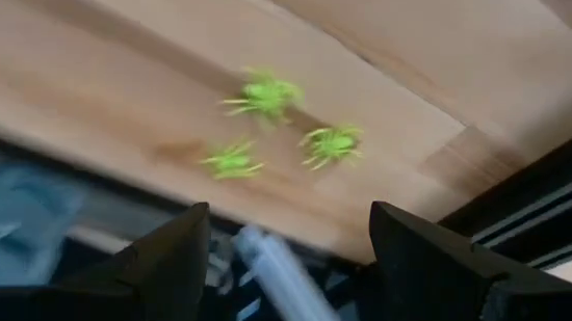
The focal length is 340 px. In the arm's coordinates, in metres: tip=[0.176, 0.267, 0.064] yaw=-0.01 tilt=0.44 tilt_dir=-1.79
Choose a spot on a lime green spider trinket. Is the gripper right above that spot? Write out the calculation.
Lime green spider trinket: at (330, 142)
Going straight down, the gripper lands at: (300, 95)
Gap right in the image ≈ 0.017 m
Gap up in the image ≈ -0.028 m
Image right, in the arm's axes = (cos(yaw), sin(yaw)) = (cos(-0.01), sin(-0.01)) = (1.000, -0.010)
Image up, in the arm's axes = (-sin(yaw), cos(yaw)) = (0.010, 1.000)
Move = gap right × image right + gap up × image up = 0.017 × (1.000, -0.010) + (-0.028) × (0.010, 1.000) = (0.017, -0.028) m
New position = tip + move = (0.176, 0.267) + (0.017, -0.028) = (0.193, 0.239) m
Length of the move = √(0.017² + (-0.028)²) = 0.033 m
Lined up (within 0.02 m)? 0.033 ≥ 0.02, so no
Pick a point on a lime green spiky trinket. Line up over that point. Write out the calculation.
Lime green spiky trinket: at (269, 94)
Going straight down, the gripper lands at: (300, 95)
Gap right in the image ≈ -0.014 m
Gap up in the image ≈ 0.001 m
Image right, in the arm's axes = (cos(yaw), sin(yaw)) = (cos(-0.01), sin(-0.01)) = (1.000, -0.010)
Image up, in the arm's axes = (-sin(yaw), cos(yaw)) = (0.010, 1.000)
Move = gap right × image right + gap up × image up = -0.014 × (1.000, -0.010) + 0.001 × (0.010, 1.000) = (-0.014, 0.001) m
New position = tip + move = (0.176, 0.267) + (-0.014, 0.001) = (0.162, 0.268) m
Length of the move = √((-0.014)² + 0.001²) = 0.014 m
Lined up before the move (within 0.02 m)? 0.014 < 0.02, so yes
